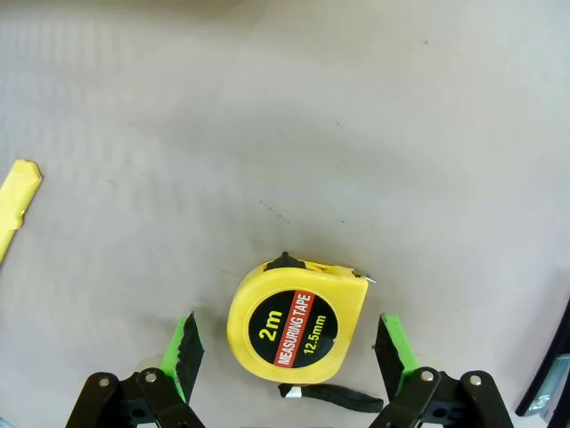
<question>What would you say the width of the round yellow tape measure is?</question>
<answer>Probably around 2.2 inches.</answer>
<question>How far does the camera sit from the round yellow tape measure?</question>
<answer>The depth is 5.3 inches.</answer>
